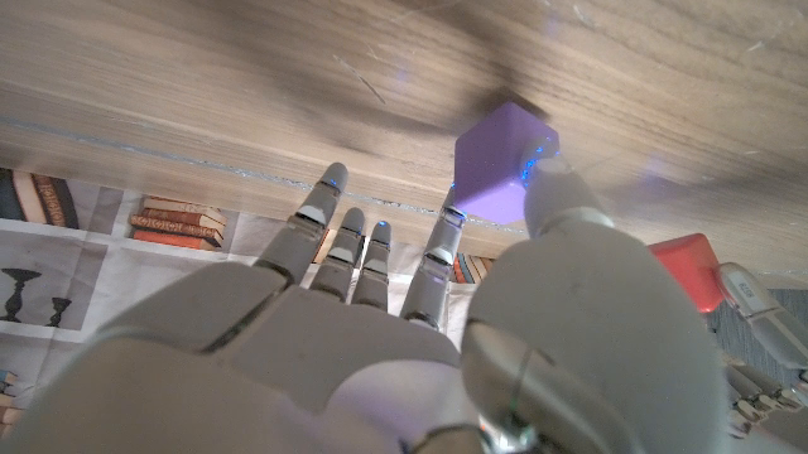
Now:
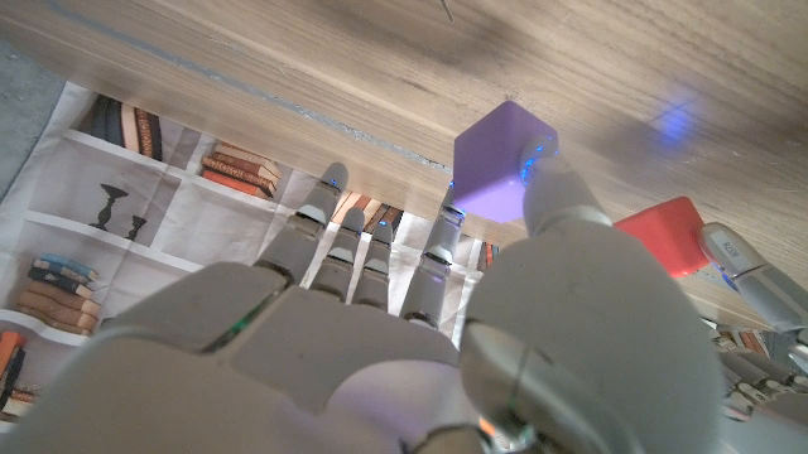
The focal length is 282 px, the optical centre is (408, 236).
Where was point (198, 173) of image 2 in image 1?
[128, 235]
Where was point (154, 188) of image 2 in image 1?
[75, 261]
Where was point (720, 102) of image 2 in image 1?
[644, 155]
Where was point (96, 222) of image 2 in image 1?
[4, 314]
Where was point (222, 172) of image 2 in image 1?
[157, 229]
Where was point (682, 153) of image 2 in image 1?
[617, 187]
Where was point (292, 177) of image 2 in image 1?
[239, 221]
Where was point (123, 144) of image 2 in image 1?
[23, 217]
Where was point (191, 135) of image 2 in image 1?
[111, 193]
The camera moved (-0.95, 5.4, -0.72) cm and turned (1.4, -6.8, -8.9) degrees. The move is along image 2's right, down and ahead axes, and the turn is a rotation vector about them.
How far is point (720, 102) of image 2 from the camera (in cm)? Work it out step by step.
Same point in image 1: (644, 155)
Lens distortion: small, but non-square pixels can throw off triangulation
Depth by eye ≈ 16.5 cm
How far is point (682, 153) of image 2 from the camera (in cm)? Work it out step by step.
Same point in image 1: (617, 187)
Lens distortion: small
With the camera's turn undone = (617, 187) rotated by (-1.4, 6.8, 8.9) degrees = (679, 228)
Parallax in y = 228 − 153 = 75 px
Pixels from centre = 228 − 236 = -8 px
Depth = (focal length × move down − pixels from centre × move ahead) / parallax = (282 × 5.4 − (-8) × (-0.72)) / 75 = (1522.8 − 5.76) / 75 = 1517.04 / 75 = 20.2 cm
